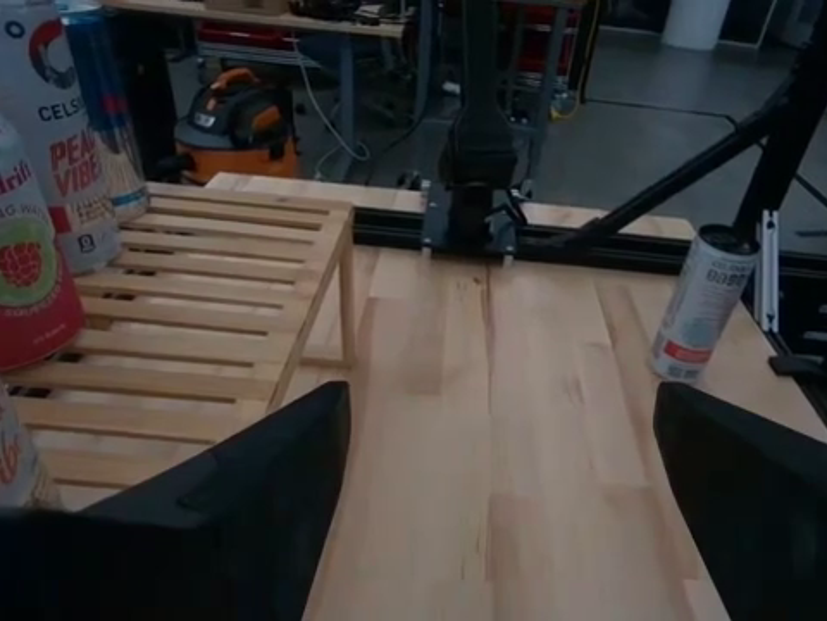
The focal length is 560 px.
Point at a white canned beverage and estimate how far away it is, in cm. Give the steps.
Location: (721, 261)
Opposite edges: (676, 293), (728, 317)
Apparent size = √((728 − 676)² + (317 − 293)²) = 57 px
Actual size ≈ 5.1 cm
Distance = focal length × actual size / apparent size = 560 × 5.1 / 57 = 50.1 cm
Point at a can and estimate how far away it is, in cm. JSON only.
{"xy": [0, 52], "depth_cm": 26.5}
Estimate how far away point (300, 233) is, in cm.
40.9
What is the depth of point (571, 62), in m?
4.256
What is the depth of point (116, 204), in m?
0.386
